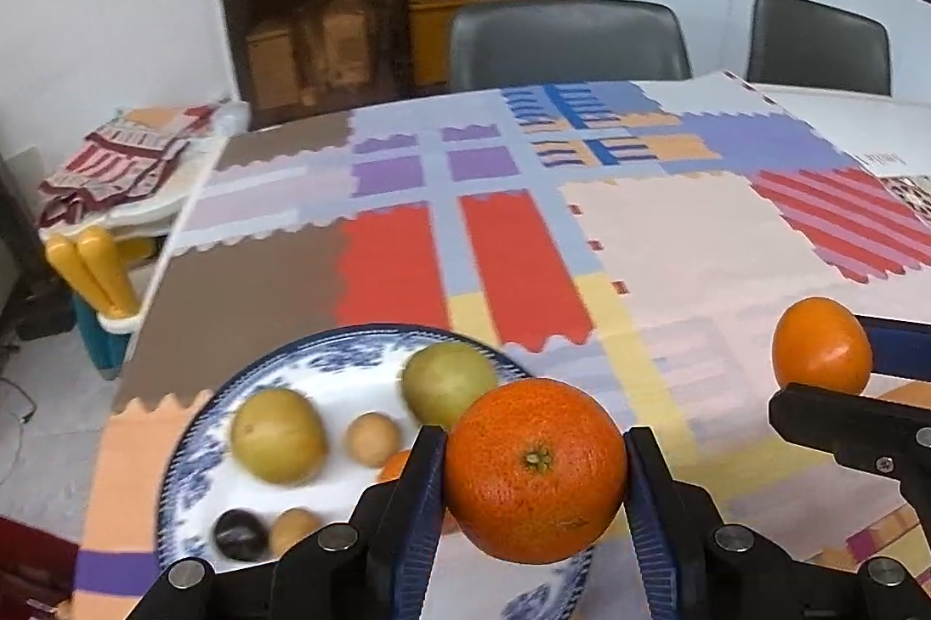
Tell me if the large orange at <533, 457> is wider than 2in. No.
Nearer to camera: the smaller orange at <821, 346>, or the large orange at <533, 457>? The large orange.
